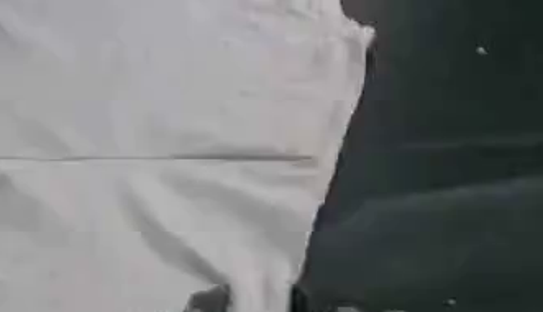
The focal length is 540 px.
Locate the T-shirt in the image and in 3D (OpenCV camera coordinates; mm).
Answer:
[118,110], at (-90, -26, 309)

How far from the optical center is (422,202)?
0.829 feet

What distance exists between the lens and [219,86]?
326mm

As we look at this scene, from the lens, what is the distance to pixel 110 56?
35.4cm

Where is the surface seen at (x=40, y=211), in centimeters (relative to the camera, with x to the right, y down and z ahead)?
(-11.0, 2.6, 24.7)

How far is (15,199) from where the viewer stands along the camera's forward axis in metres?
0.252

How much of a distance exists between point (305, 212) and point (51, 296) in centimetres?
11.5

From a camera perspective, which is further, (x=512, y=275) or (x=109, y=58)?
(x=109, y=58)

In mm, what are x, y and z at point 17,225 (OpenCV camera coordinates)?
(-119, 32, 240)

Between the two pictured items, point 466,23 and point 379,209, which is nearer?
point 379,209

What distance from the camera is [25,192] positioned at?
0.254 m

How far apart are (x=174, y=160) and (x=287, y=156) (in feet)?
0.191

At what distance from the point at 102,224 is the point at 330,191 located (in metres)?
0.109

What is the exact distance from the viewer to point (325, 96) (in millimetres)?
313

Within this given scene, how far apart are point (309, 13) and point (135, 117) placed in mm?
157

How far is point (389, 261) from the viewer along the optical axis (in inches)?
8.92

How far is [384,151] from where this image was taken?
280mm
